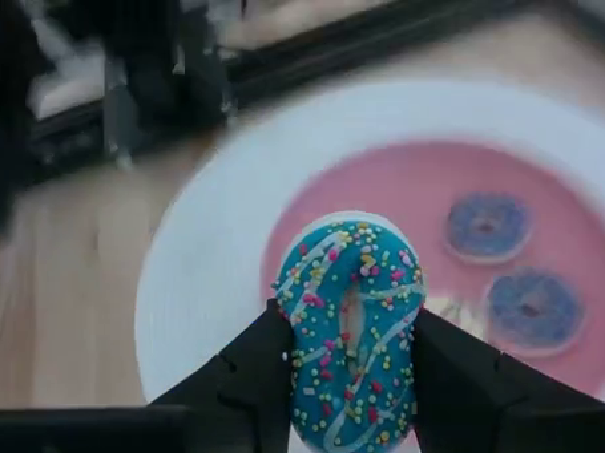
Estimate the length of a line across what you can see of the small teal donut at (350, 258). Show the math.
Real span ≈ 2.5 cm
Opposite edges: (294, 344), (413, 327)
Span in the image = √((413 − 294)² + (344 − 327)²) = 120 px
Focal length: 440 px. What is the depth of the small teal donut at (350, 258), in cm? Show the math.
Distance = focal length × real span / span in the image = 440 × 2.5 / 120 = 9.2 cm
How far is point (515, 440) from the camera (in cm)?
5.6
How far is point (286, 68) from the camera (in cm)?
36.6
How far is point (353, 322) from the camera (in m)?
0.090
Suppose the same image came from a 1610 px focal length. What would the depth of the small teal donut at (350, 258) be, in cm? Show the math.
Distance = focal length × real span / span in the image = 1610 × 2.5 / 120 = 33.5 cm
